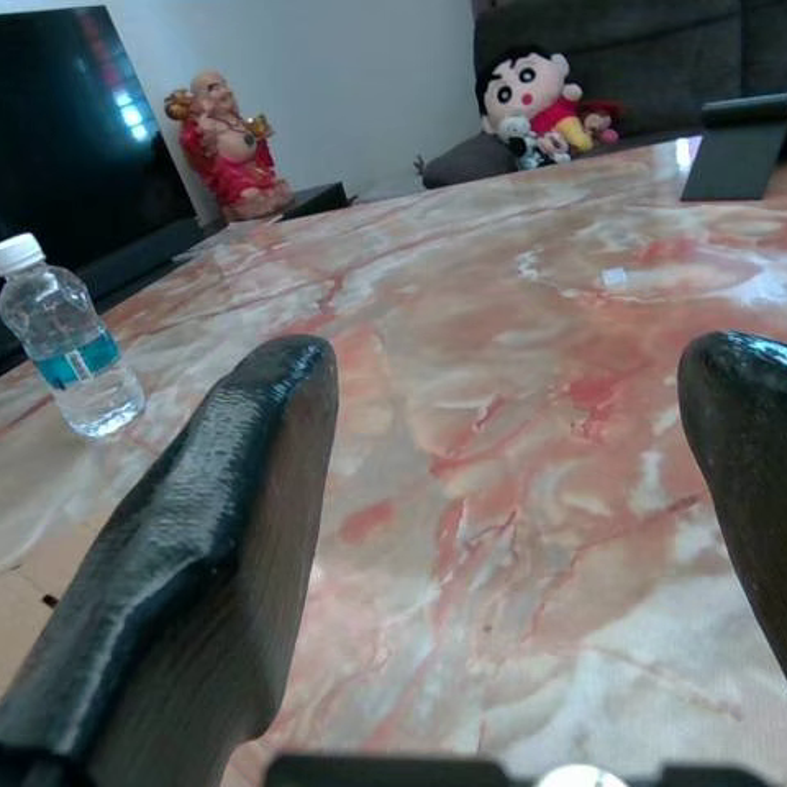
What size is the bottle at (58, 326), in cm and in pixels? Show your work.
Actual size ~ 13.7 cm
Endpoints: (4, 240), (121, 426)
Size in pixels = sqrt((121 - 4)**2 + (426 - 240)**2) = 220 px
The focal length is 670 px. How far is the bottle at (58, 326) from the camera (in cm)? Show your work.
Depth = focal length * actual size / size in pixels = 670 * 13.7 / 220 = 41.7 cm
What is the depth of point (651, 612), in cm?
20.9
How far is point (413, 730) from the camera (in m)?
0.198
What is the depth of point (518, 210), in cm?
65.7
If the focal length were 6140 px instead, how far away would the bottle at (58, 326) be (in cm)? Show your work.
Depth = focal length * actual size / size in pixels = 6140 * 13.7 / 220 = 382.4 cm
